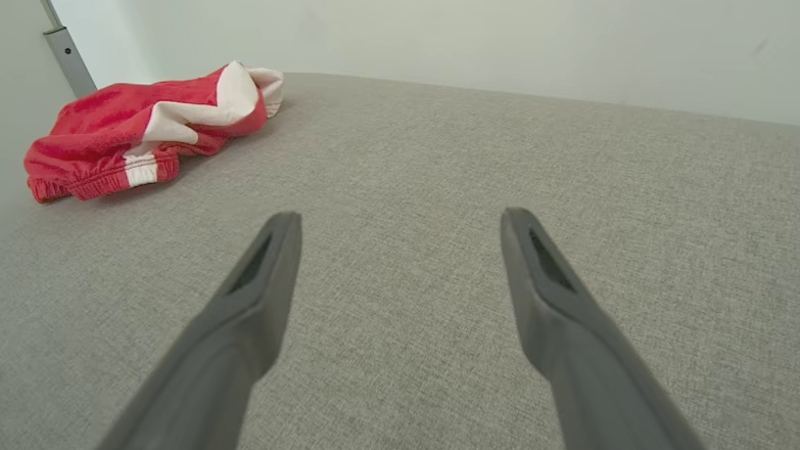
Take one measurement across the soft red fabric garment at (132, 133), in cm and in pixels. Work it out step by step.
Actual span: about 19.7 cm
Opposite edges: (24, 160), (281, 98)
Apparent span = sqrt((281 - 24)^2 + (160 - 98)^2) = 264 px
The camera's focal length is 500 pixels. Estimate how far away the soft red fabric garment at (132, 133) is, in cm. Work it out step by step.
Depth = focal length * actual span / apparent span = 500 * 19.7 / 264 = 37.3 cm
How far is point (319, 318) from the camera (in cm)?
22.7
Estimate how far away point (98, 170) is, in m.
0.339
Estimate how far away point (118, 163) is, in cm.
34.5
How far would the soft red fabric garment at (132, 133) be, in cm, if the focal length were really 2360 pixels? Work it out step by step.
Depth = focal length * actual span / apparent span = 2360 * 19.7 / 264 = 176.1 cm
